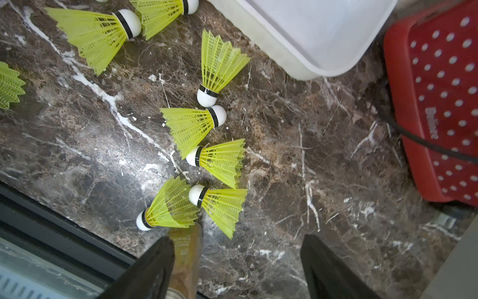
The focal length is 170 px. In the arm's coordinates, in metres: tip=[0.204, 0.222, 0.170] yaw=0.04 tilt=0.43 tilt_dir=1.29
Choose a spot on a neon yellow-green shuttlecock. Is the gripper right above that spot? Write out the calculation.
Neon yellow-green shuttlecock: pixel (223, 60)
Going straight down, the gripper lands at: (225, 184)
Offset right in the picture ≈ -0.005 m
Offset up in the picture ≈ 0.138 m
Picture right, in the arm's axes = (cos(yaw), sin(yaw)) = (cos(0.04), sin(0.04)) = (0.999, 0.040)
Picture up, in the arm's axes = (-sin(yaw), cos(yaw)) = (-0.040, 0.999)
Move = offset right * picture right + offset up * picture up = -0.005 * (0.999, 0.040) + 0.138 * (-0.040, 0.999) = (-0.011, 0.138) m
New position = tip + move = (0.204, 0.222) + (-0.011, 0.138) = (0.193, 0.360) m
Length of the move = sqrt((-0.011)^2 + 0.138^2) = 0.138 m
Lined up (within 0.02 m)? 0.138 >= 0.02, so no
